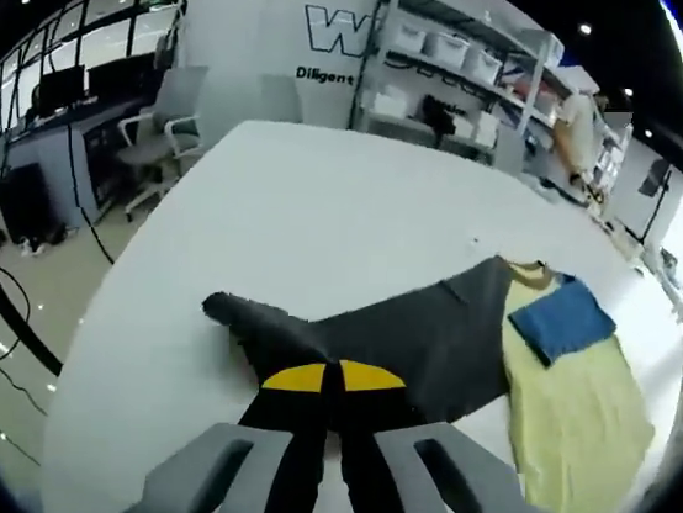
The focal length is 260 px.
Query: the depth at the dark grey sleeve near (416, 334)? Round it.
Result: Approx. 22 centimeters
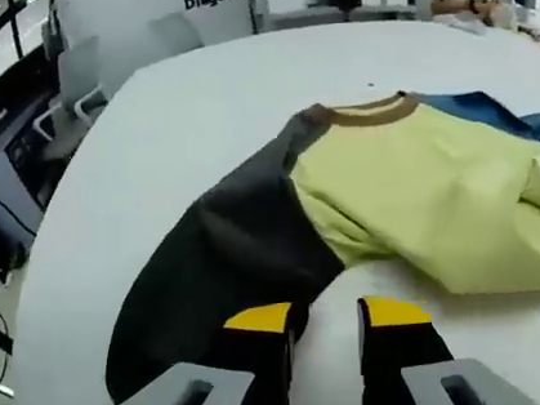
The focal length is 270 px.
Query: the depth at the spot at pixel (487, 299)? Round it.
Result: Approx. 12 centimeters
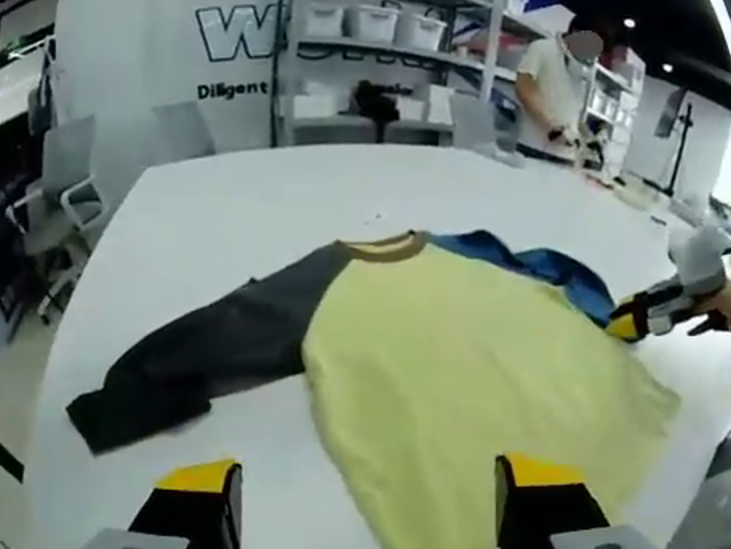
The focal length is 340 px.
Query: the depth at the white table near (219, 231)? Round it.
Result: Approx. 48 centimeters
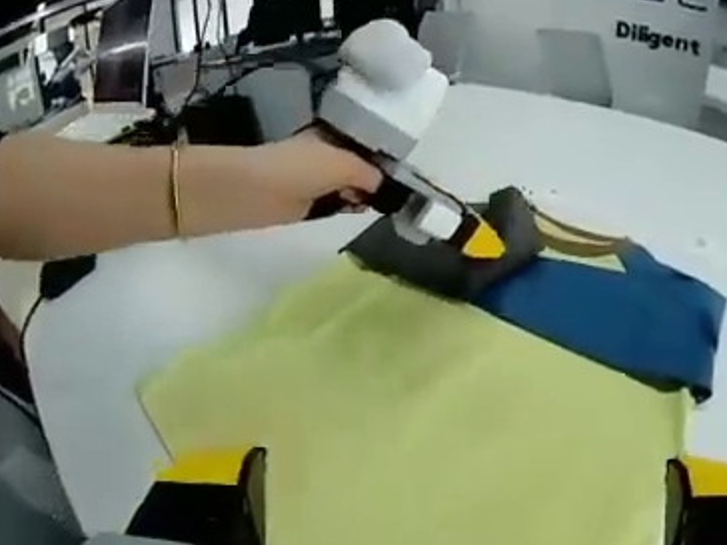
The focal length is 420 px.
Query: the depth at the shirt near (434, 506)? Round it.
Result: Approx. 21 centimeters
